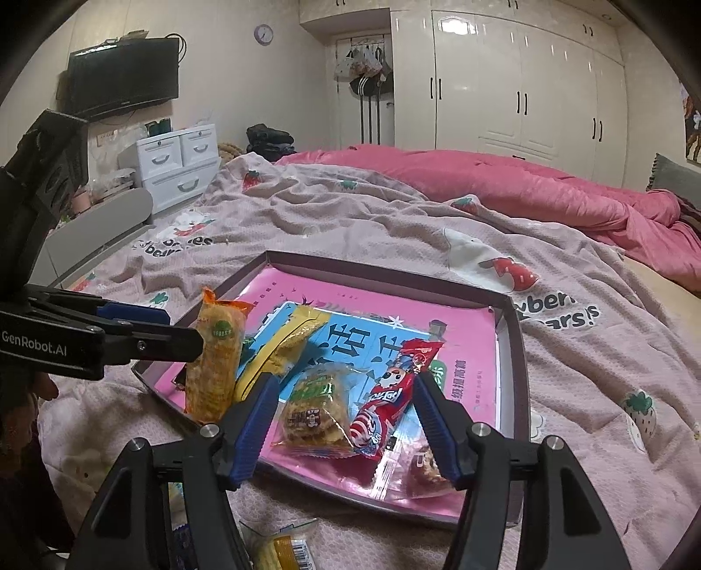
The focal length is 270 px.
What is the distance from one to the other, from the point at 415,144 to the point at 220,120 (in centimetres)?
172.3

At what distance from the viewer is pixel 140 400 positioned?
0.590 feet

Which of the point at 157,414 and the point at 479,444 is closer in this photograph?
the point at 479,444

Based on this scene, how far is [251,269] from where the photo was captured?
31.6cm

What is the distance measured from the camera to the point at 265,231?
42.9 centimetres

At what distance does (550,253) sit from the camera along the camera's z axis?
34.7 cm

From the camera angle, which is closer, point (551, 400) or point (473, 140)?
point (551, 400)

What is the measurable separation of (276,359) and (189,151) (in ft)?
5.022

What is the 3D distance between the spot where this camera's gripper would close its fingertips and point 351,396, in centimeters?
4.7

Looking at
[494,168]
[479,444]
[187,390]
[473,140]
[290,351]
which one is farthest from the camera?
[473,140]

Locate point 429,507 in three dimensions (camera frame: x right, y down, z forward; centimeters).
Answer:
(4.8, 11.9, 12.1)

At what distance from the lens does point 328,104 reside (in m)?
2.642

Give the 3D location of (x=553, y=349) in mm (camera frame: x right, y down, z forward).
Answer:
(205, 42, 209)

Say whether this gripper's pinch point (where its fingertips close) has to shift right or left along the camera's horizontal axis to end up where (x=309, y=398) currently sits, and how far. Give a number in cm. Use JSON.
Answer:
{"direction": "left", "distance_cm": 2.5}

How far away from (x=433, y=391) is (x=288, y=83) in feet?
9.788

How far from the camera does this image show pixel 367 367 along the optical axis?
219mm

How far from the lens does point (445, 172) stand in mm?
584

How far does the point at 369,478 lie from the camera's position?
0.145 m

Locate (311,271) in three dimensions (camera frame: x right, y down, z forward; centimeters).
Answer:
(-4.4, -4.3, 32.6)

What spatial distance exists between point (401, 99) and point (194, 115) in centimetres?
178.0

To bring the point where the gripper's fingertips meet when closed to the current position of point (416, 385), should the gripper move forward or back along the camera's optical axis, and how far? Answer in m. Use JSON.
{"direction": "back", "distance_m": 0.018}

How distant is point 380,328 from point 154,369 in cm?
22.1

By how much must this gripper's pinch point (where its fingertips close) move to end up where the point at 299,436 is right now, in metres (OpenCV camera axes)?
(-0.031, 0.042, 0.020)

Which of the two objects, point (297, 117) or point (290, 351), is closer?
point (290, 351)

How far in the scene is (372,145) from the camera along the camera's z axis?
1.383 m

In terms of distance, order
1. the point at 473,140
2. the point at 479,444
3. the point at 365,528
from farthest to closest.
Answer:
the point at 473,140, the point at 365,528, the point at 479,444

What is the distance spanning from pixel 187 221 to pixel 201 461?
60.4cm
